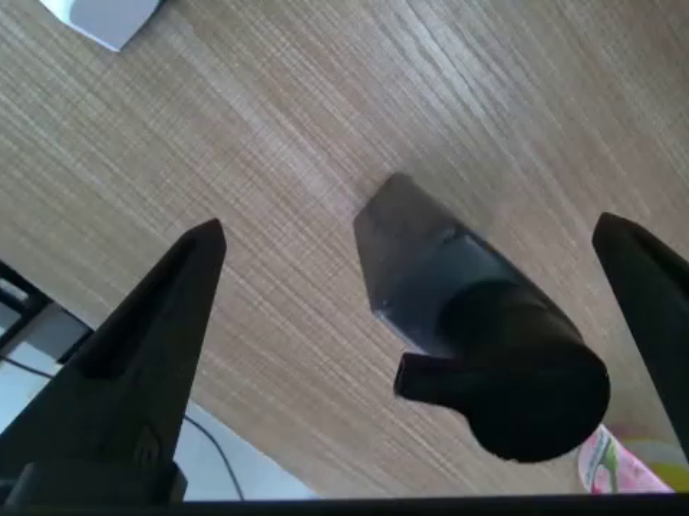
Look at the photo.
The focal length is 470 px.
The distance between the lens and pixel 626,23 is 18.9 centimetres.
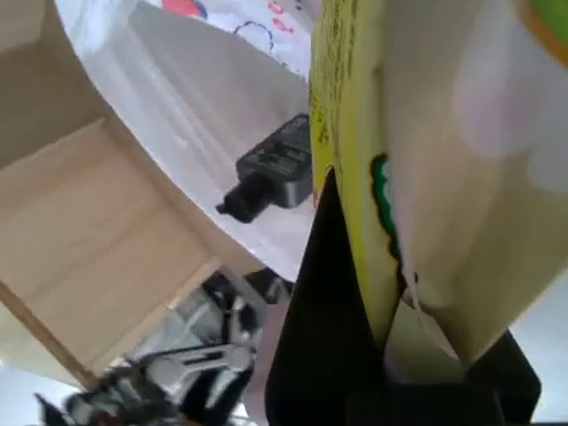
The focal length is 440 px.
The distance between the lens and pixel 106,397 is 173.5 centimetres.
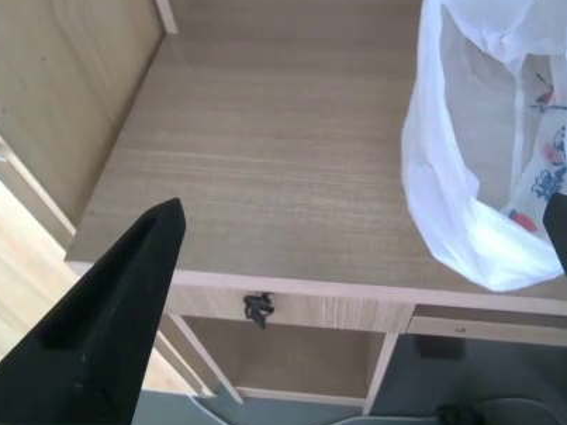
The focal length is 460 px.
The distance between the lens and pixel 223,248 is 40.6 centimetres.
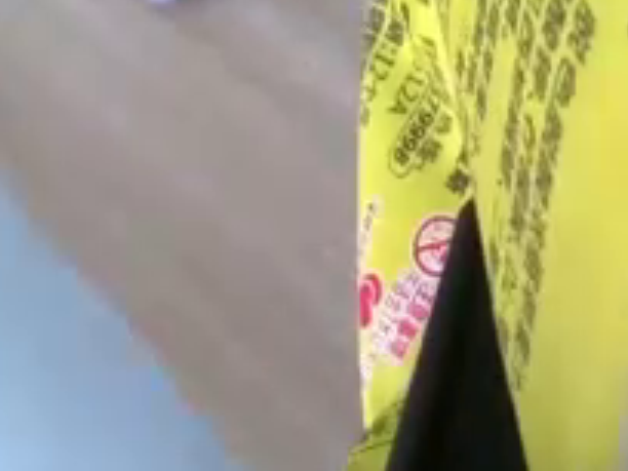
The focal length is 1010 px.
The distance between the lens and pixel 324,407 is 32.2 centimetres.
